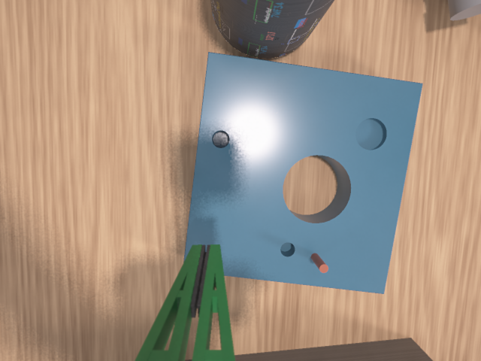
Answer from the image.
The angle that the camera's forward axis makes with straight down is 6°.
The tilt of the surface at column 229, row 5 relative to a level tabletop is 90°.
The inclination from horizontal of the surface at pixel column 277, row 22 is 90°.
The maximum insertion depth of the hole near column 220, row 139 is 1.3 cm.
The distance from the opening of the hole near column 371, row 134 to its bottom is 0.5 cm.
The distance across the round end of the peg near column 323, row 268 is 0.5 cm.
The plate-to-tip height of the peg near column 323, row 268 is 2.0 cm.
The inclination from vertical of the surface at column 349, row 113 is 90°.
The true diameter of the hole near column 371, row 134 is 2.0 cm.
